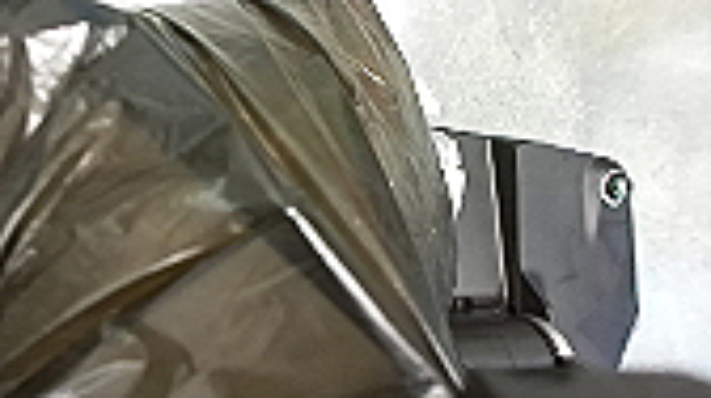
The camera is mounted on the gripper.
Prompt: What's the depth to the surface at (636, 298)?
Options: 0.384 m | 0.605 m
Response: 0.605 m

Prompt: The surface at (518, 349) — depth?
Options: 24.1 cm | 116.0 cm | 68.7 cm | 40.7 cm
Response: 40.7 cm

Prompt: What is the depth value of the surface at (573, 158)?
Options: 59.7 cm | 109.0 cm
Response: 59.7 cm

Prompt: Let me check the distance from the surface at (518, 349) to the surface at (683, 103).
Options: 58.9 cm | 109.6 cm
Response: 109.6 cm

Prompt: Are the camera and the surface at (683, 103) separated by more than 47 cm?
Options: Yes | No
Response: Yes

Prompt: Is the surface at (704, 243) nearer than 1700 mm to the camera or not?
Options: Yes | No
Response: Yes

